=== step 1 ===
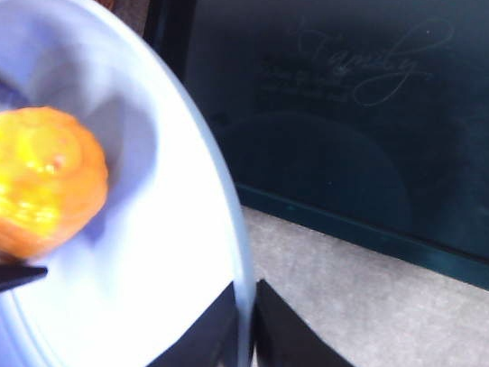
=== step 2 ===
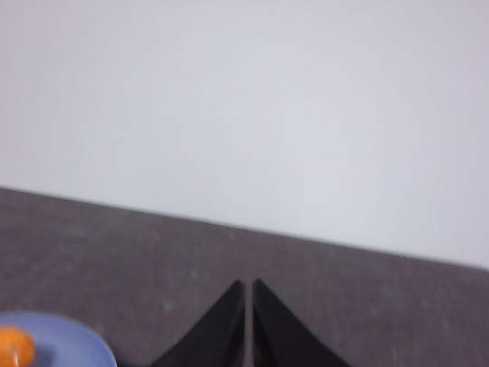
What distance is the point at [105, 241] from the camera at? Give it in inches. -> 25.5 inches.
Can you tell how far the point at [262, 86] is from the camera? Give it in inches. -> 27.7 inches.
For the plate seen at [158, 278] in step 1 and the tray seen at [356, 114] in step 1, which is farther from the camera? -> The tray.
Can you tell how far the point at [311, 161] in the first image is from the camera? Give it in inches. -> 8.3 inches.
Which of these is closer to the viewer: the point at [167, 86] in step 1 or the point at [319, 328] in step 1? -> The point at [167, 86] in step 1.
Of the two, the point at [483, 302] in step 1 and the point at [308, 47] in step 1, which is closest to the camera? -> The point at [483, 302] in step 1.
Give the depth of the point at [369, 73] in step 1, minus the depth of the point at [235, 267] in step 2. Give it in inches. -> -17.2 inches.
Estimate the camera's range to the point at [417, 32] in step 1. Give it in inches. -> 7.3 inches.
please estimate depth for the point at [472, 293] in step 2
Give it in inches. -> 26.6 inches.
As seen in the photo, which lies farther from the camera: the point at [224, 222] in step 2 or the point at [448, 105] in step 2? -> The point at [224, 222] in step 2.
